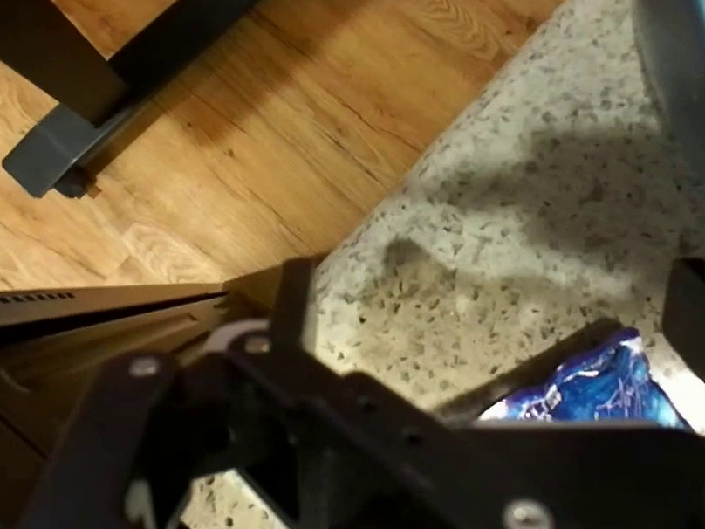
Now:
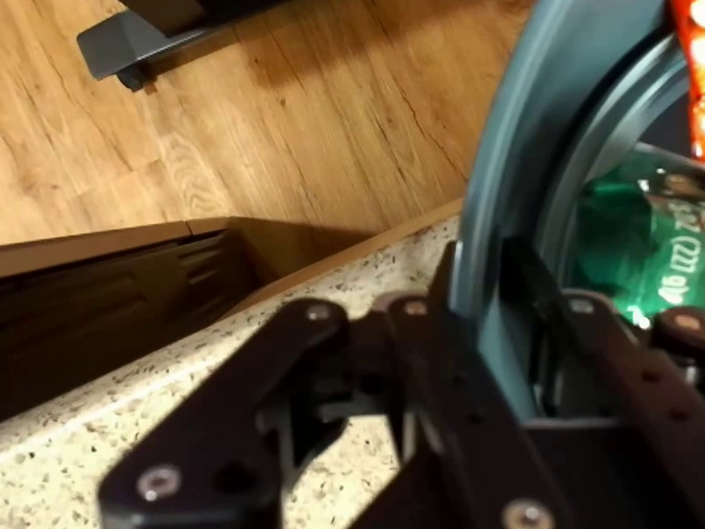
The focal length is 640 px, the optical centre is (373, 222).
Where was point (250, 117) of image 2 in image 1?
[205, 179]
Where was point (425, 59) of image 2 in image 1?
[348, 62]
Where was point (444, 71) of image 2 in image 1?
[370, 66]
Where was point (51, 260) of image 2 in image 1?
[125, 301]
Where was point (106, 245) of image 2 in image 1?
[155, 296]
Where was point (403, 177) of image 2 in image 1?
[374, 176]
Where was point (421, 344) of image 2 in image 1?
on the gripper
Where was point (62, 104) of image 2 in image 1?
[6, 242]
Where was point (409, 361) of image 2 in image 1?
on the gripper
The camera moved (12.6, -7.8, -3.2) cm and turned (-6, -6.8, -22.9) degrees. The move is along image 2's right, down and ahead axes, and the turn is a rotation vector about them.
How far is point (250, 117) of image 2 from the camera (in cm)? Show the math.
Match in image 1: (205, 179)
Lens distortion: small
With the camera's turn undone = (205, 179) rotated by (6, 6.8, 22.9) degrees = (323, 67)
Shift in x = 323 - 250 = 73 px
Pixels from centre = 323 - 373 = -50 px
Depth = (focal length × move right - pixels from centre × move ahead) / shift = (640 × 12.6 - (-50) × (-3.2)) / 73 = (8064 - 160) / 73 = 7904 / 73 = 108.3 cm
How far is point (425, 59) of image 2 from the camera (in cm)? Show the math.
Match in image 1: (348, 62)
Lens distortion: small
With the camera's turn undone = (348, 62) rotated by (6, 6.8, 22.9) degrees = (503, 7)
Shift in x = 503 - 425 = 78 px
Pixels from centre = 503 - 373 = 130 px
Depth = (focal length × move right - pixels from centre × move ahead) / shift = (640 × 12.6 - 130 × (-3.2)) / 78 = (8064 - (-416)) / 78 = 8480 / 78 = 108.7 cm
